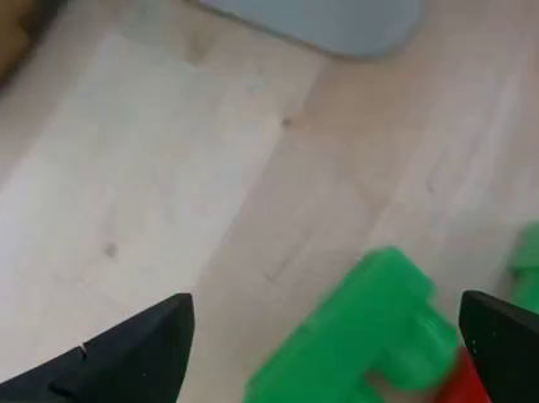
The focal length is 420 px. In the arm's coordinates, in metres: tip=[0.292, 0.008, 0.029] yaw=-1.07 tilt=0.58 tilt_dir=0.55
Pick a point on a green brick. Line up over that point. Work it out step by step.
Green brick: pixel (353, 351)
Where the gripper would land: (320, 310)
Error right in the image ~ 0.009 m
Error up in the image ~ -0.012 m
Image right, in the arm's axes = (cos(yaw), sin(yaw)) = (cos(-1.07), sin(-1.07)) = (0.480, -0.877)
Image up, in the arm's axes = (-sin(yaw), cos(yaw)) = (0.877, 0.480)
Move = error right * image right + error up * image up = 0.009 * (0.480, -0.877) + (-0.012) * (0.877, 0.480) = (-0.006, -0.014) m
New position = tip + move = (0.292, 0.008) + (-0.006, -0.014) = (0.286, -0.006) m
Distance to move = sqrt((-0.006)**2 + (-0.014)**2) = 0.015 m
Lined up before moving (within 0.02 m)? 0.015 < 0.02, so yes
